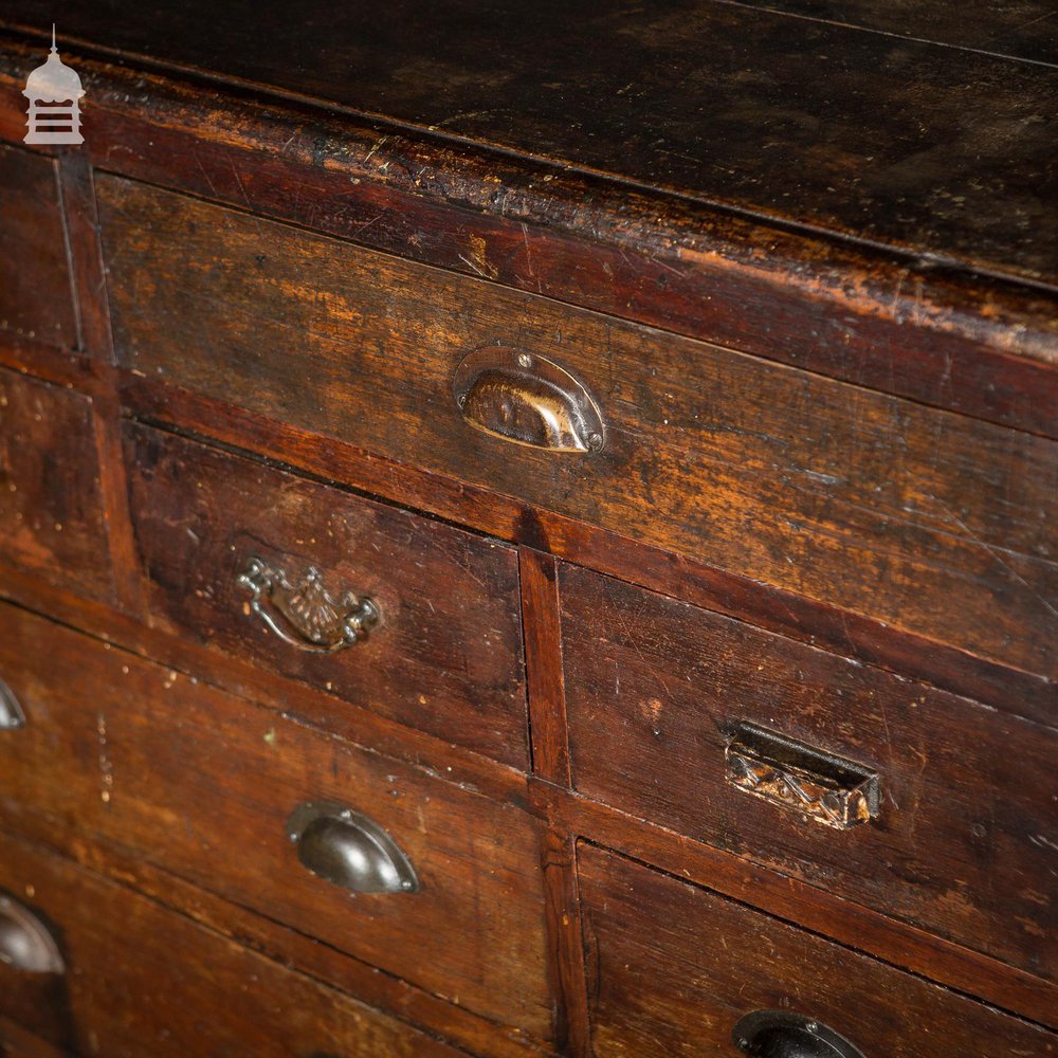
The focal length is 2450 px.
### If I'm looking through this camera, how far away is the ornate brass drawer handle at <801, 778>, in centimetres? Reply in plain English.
The range from the camera to the ornate brass drawer handle at <801, 778> is 127.9 cm.

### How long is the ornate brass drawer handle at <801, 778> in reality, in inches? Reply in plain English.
At full length, the ornate brass drawer handle at <801, 778> measures close to 3.3 in.

